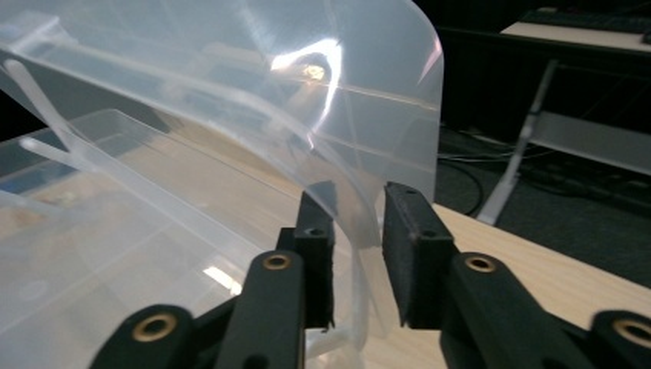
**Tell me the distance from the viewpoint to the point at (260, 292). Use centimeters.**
It's 6.1 cm away.

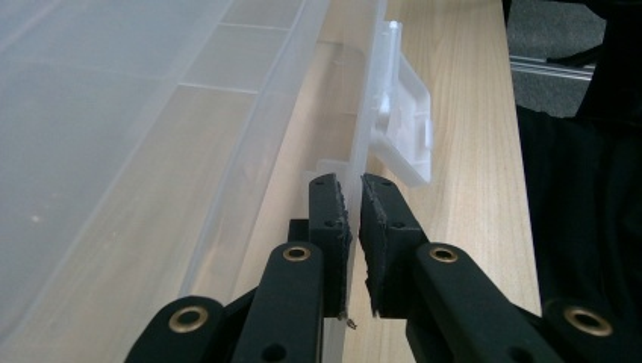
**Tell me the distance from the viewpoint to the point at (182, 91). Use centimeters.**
It's 27.5 cm away.

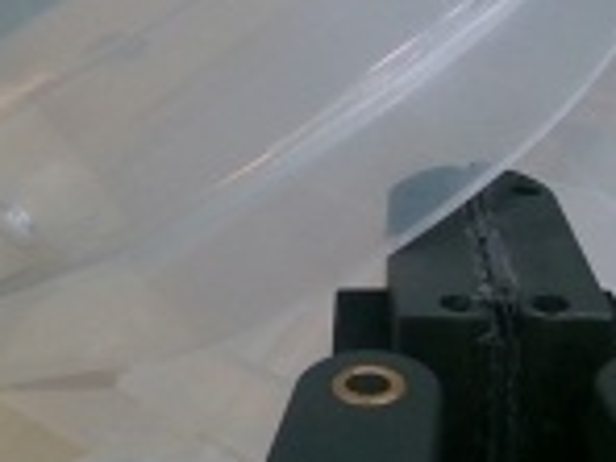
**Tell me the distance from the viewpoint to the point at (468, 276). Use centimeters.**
It's 8.8 cm away.

